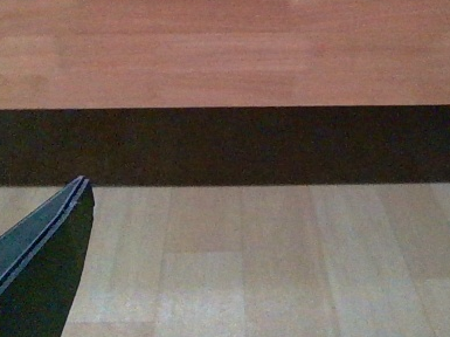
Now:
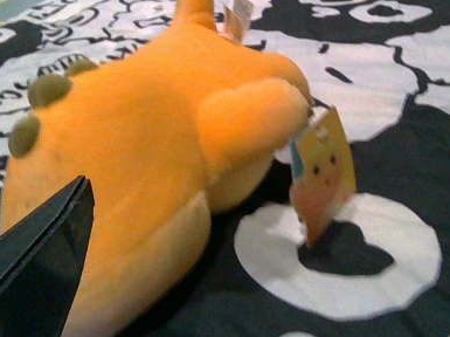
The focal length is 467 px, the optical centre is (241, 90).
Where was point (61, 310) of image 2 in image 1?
on the gripper
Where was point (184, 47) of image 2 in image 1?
out of view
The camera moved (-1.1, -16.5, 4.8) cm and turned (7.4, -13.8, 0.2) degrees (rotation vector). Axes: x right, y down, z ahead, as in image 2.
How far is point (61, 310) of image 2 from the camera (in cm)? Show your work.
In image 1: it moves with the camera, so can't triangulate
Depth ≈ 8.6 cm
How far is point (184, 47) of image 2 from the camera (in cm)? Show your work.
In image 1: out of view, so can't triangulate
Depth ≈ 30.6 cm
